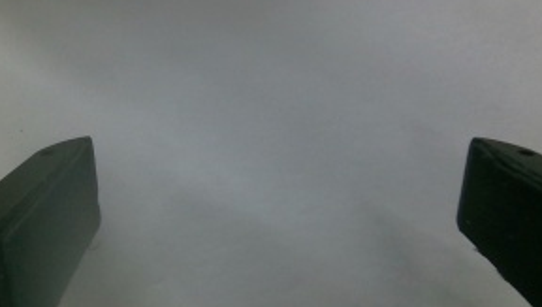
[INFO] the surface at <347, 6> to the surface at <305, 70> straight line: 36 millimeters
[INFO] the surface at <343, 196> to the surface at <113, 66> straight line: 88 millimeters
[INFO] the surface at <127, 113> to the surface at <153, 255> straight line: 47 millimeters
